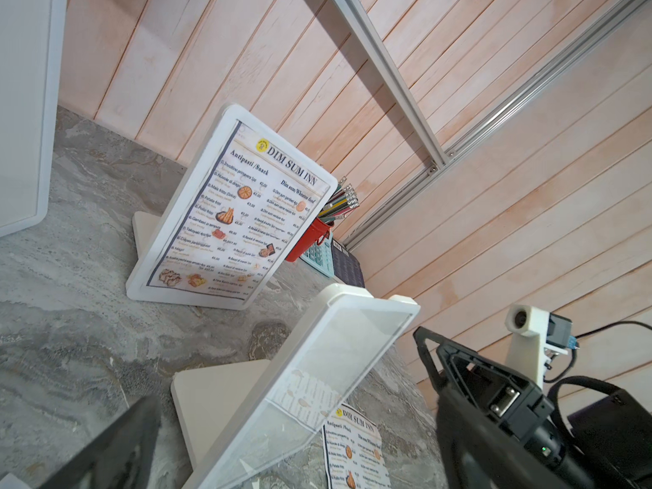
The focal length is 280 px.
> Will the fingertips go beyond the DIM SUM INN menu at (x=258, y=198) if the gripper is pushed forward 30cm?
Yep.
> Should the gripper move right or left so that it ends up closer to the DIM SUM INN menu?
Left.
